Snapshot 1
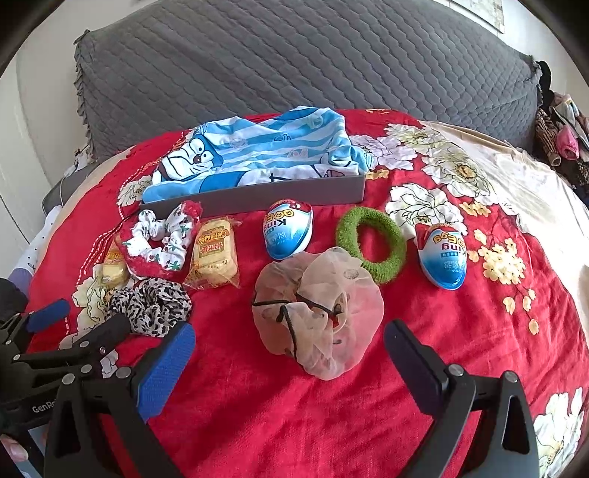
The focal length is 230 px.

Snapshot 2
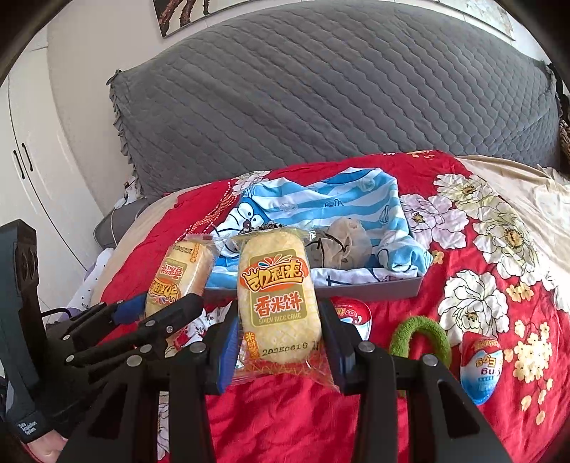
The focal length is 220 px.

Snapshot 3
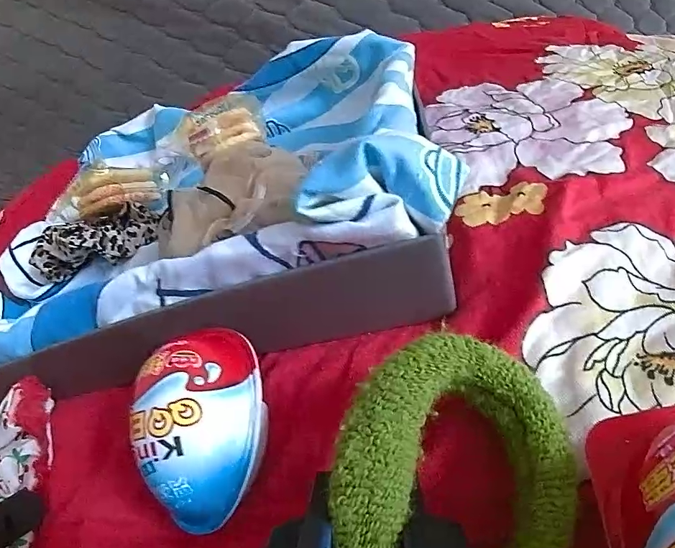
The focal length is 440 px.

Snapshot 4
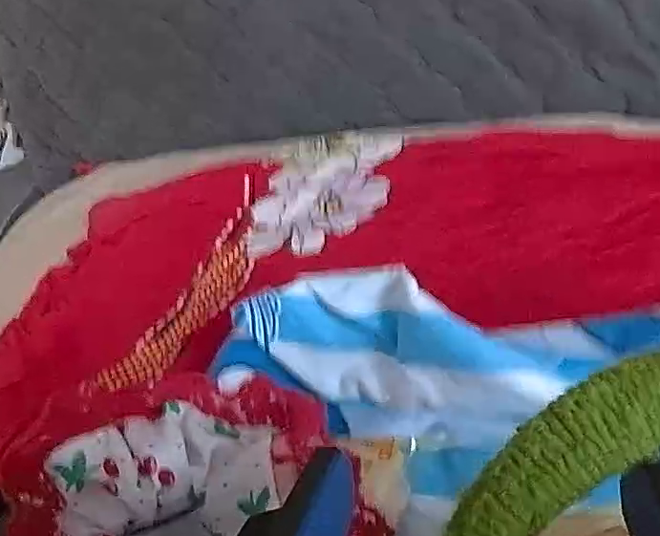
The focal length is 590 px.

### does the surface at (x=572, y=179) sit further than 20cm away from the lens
Yes

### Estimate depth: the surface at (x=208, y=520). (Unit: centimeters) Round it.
15cm

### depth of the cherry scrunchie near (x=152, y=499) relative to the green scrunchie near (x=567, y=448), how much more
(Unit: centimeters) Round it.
4cm

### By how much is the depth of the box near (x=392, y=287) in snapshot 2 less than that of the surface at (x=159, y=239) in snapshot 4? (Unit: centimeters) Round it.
21cm

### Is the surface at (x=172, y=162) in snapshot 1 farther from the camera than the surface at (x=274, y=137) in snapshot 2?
No

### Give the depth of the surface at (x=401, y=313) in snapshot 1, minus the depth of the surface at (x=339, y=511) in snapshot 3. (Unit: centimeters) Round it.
8cm

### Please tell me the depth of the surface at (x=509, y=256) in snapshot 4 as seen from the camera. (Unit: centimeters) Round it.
30cm

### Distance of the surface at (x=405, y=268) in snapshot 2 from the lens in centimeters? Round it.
20cm

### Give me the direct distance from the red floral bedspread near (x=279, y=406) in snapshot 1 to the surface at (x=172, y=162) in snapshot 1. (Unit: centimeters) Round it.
36cm

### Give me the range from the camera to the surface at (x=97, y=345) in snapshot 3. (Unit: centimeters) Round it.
18cm

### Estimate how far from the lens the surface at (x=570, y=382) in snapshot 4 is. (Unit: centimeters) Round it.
20cm

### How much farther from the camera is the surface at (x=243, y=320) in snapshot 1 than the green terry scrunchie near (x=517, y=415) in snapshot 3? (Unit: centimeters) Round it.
7cm

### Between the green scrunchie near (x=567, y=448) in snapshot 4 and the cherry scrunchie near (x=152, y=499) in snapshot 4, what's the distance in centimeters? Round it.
11cm

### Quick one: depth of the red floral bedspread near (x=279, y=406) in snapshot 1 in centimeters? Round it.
12cm

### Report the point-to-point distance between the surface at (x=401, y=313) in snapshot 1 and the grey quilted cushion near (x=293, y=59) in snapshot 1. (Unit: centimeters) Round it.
71cm

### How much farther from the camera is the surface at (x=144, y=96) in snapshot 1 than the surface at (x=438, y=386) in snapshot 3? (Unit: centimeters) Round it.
41cm

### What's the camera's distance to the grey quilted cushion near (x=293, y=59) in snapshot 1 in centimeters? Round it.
53cm

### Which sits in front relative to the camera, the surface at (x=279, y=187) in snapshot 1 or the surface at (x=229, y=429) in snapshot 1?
The surface at (x=229, y=429) in snapshot 1

